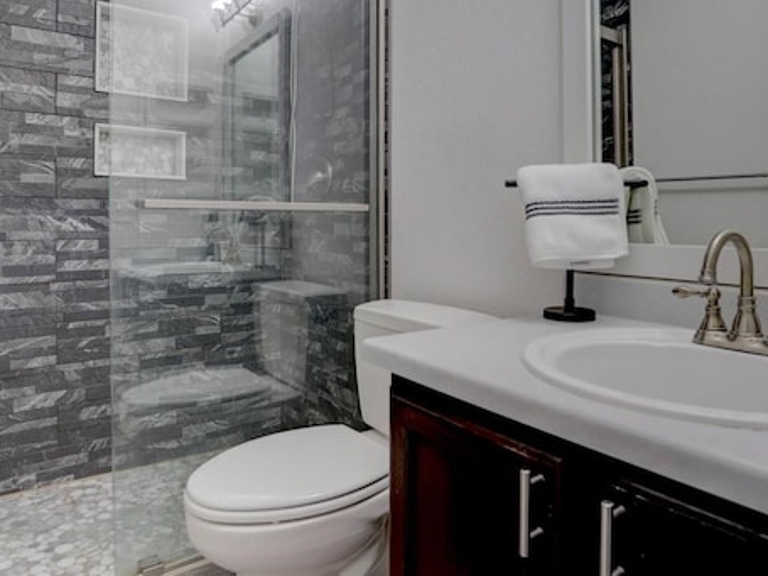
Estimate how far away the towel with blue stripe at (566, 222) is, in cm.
113.2
